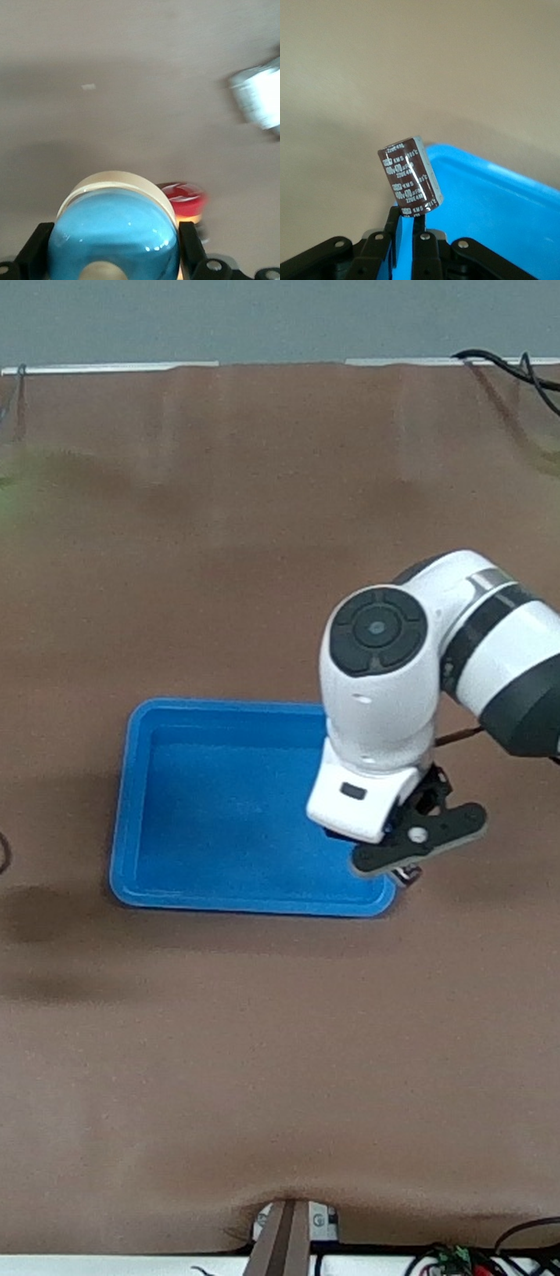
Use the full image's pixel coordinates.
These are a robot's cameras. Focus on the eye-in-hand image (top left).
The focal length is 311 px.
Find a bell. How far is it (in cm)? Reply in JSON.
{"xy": [114, 245], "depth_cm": 12.5}
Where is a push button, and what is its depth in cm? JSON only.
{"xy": [181, 197], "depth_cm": 25.6}
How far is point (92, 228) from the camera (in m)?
0.128
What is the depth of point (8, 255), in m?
0.284
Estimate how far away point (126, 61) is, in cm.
25.5
